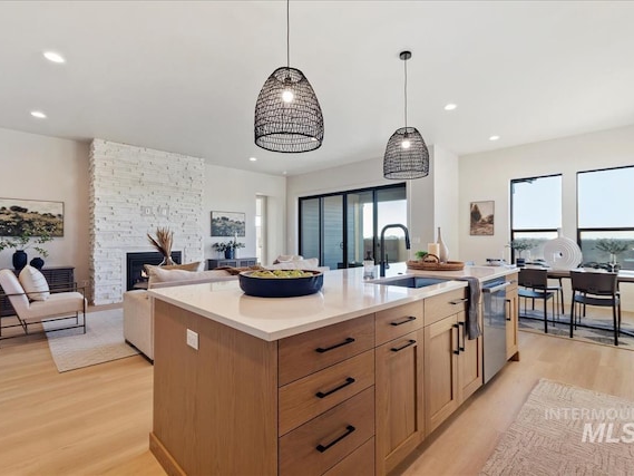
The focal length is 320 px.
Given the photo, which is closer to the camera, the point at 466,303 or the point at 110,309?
the point at 466,303

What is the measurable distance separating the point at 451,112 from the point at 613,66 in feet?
5.55

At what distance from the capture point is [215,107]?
171 inches

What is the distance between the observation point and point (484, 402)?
7.54 ft

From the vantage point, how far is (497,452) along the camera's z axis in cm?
177

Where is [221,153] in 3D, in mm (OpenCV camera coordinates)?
(-1976, -1757, 6600)

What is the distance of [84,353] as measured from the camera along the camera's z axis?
3.32 meters

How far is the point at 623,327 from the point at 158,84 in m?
6.57

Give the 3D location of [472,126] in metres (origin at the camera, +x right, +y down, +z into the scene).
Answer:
(2.49, -1.78, 4.96)

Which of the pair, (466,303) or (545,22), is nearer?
(466,303)

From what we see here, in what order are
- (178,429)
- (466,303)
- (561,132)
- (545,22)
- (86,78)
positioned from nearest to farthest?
1. (178,429)
2. (466,303)
3. (545,22)
4. (86,78)
5. (561,132)

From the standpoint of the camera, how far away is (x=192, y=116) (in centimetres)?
465

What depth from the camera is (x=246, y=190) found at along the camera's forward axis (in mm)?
8185

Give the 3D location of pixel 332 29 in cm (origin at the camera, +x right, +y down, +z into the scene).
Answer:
(14, -177, 268)

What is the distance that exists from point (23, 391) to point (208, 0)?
3345 millimetres

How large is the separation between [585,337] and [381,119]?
3.87 metres

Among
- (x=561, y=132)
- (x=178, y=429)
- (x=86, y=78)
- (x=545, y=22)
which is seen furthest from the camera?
(x=561, y=132)

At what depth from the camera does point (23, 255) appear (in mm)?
4954

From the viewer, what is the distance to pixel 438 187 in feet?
19.5

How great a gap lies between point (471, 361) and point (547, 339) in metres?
2.24

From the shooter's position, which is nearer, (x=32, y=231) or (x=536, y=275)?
(x=536, y=275)

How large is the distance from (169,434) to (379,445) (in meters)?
1.08

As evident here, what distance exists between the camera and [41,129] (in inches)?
207
